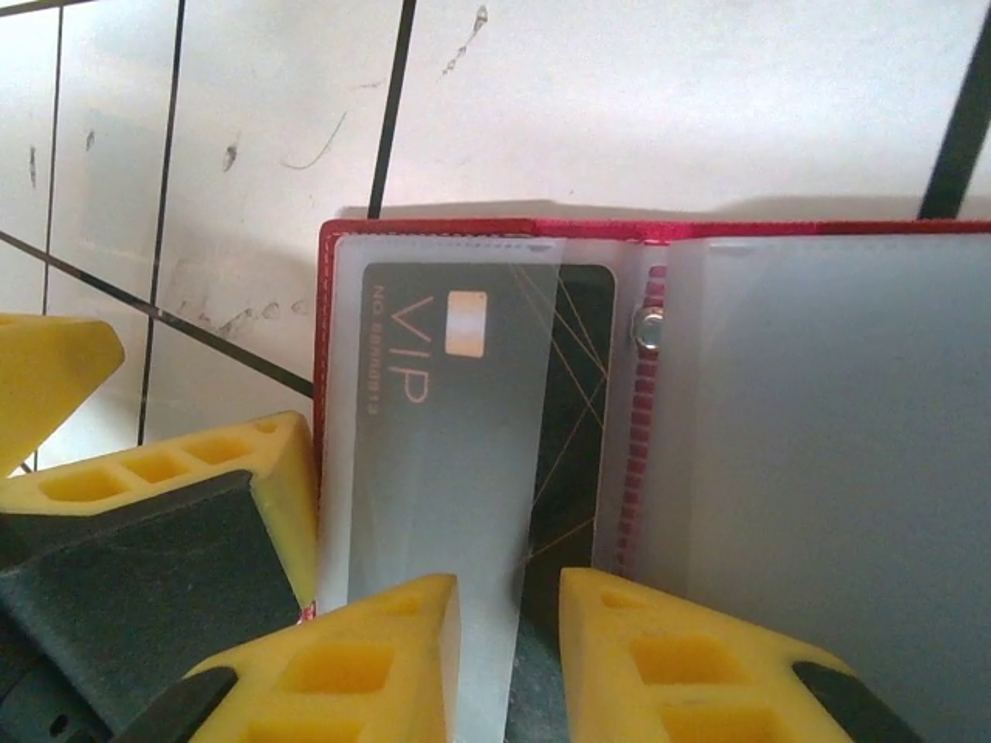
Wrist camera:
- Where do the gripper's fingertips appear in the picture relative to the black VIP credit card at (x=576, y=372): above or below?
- below
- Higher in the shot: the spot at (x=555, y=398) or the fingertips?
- the spot at (x=555, y=398)
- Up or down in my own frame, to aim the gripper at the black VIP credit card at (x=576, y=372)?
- up
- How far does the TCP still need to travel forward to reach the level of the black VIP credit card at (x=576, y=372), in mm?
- about 18 mm
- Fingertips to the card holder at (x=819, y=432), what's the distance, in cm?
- about 5.0 cm
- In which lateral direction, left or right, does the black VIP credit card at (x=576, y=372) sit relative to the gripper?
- right
